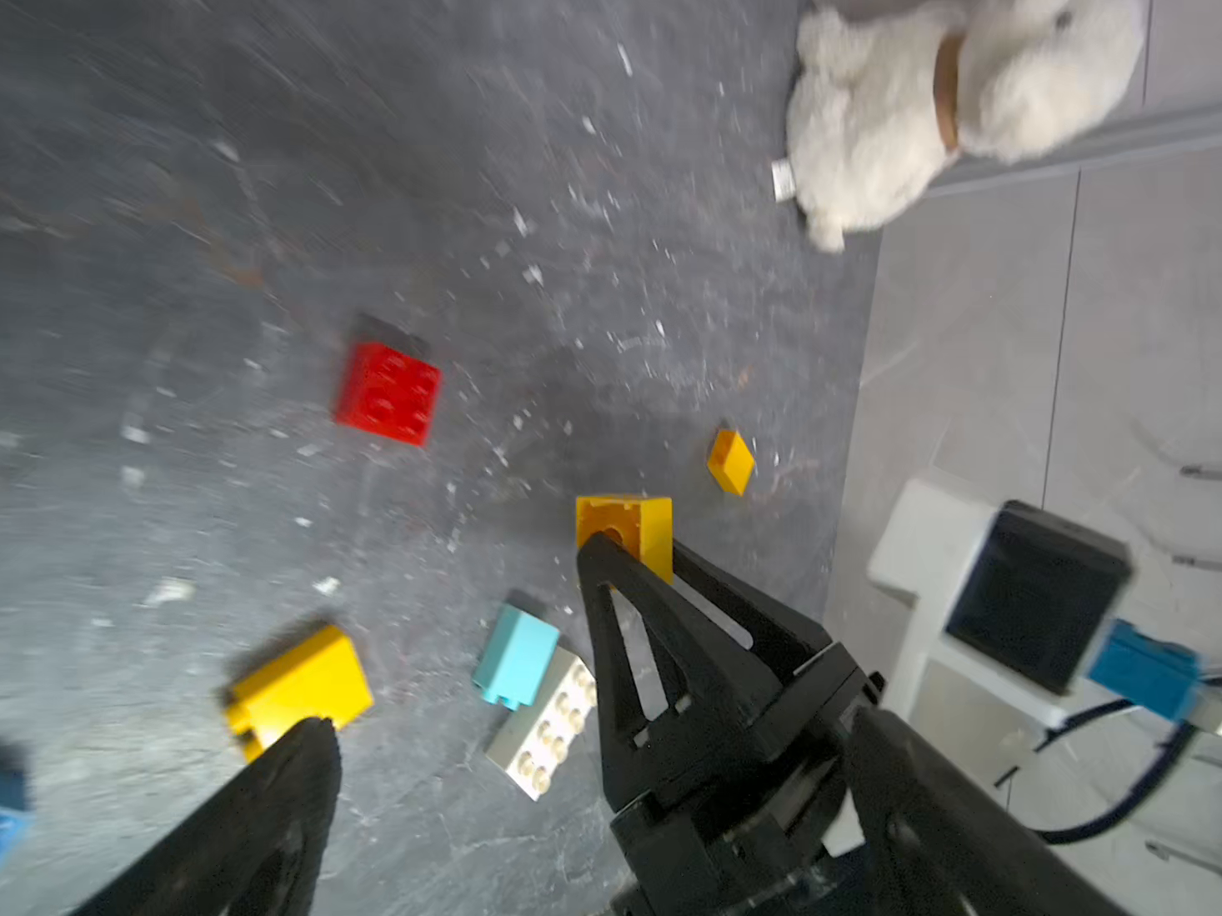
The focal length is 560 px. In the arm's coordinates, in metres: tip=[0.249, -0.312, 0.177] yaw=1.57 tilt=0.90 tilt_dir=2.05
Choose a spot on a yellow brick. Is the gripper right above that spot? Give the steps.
Yellow brick: at (310, 682)
Going straight down, the gripper lands at: (257, 553)
Error right in the picture ≈ 0.011 m
Error up in the picture ≈ -0.046 m
Picture right, in the arm's axes = (cos(yaw), sin(yaw)) = (cos(1.57), sin(1.57)) = (0.001, 1.000)
Picture up, in the arm's axes = (-sin(yaw), cos(yaw)) = (-1.000, 0.001)
Move = error right × picture right + error up × picture up = 0.011 × (0.001, 1.000) + (-0.046) × (-1.000, 0.001) = (0.046, 0.011) m
Target = tip + move = (0.249, -0.312) + (0.046, 0.011) = (0.295, -0.301) m
Distance to move = √(0.046² + 0.011²) = 0.047 m
Lined up (within 0.02 m)? 0.047 ≥ 0.02, so no
